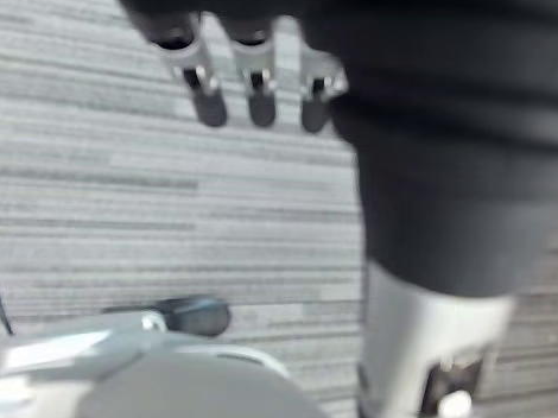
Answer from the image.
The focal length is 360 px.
- What's the depth of the surface at (398, 251) in this frame? In inches, please. Answer in a sentence.
- The camera sees the surface at (398, 251) at a depth of 2.5 inches.
- camera to the surface at (362, 165) distance pls
In inches, please. Answer in a sentence.
- From the lens, the surface at (362, 165) is about 2.5 inches away.
- what's the real distance the surface at (398, 251) to the surface at (102, 159)
In inches, please. Answer in a sentence.
- The actual distance between the surface at (398, 251) and the surface at (102, 159) is close to 24.9 inches.
